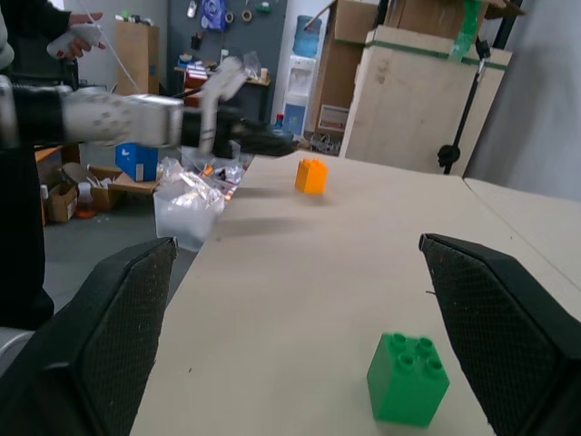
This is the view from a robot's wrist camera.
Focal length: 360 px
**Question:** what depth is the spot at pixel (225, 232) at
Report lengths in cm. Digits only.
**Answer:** 36.7

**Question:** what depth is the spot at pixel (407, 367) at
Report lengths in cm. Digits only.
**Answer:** 19.0

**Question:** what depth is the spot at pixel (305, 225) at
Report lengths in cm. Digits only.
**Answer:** 41.5

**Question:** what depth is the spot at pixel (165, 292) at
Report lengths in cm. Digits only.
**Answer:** 9.4

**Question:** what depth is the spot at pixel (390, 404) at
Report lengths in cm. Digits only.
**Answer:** 19.9

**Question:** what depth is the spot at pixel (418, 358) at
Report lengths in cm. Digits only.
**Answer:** 20.1

